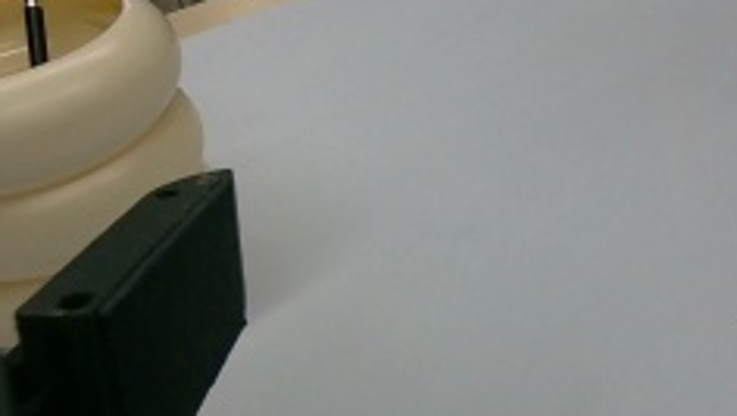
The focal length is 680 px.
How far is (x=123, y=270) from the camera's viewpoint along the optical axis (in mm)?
76

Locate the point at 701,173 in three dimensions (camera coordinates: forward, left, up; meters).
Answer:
(0.291, -0.150, 0.015)

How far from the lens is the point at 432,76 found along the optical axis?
376 millimetres

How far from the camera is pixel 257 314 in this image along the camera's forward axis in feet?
0.831

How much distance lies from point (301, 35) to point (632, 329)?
28.5 centimetres

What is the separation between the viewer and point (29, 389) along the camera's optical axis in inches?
2.86

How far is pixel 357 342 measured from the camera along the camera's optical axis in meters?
0.238

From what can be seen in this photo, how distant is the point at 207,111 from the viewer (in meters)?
0.367

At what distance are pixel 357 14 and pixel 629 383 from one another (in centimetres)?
31.4

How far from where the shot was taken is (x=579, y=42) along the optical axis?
15.60 inches

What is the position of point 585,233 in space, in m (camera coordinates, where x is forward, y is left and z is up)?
(0.269, -0.088, -0.010)

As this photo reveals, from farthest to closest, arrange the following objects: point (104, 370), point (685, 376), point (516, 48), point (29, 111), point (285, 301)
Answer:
1. point (516, 48)
2. point (285, 301)
3. point (685, 376)
4. point (29, 111)
5. point (104, 370)

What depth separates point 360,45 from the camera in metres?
0.415

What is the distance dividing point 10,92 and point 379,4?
1.009 ft

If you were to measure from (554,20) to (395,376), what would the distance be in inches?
11.25

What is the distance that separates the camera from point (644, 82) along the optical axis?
1.162ft

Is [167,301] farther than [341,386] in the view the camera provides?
No

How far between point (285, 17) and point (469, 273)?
266mm

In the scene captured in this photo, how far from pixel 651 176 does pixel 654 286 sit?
0.223 ft

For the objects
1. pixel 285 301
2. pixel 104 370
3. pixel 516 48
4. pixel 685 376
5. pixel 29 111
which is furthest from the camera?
pixel 516 48

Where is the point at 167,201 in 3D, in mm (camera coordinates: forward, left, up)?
(93, 26, 1)

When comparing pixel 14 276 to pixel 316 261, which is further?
pixel 316 261

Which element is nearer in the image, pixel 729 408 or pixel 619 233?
pixel 729 408
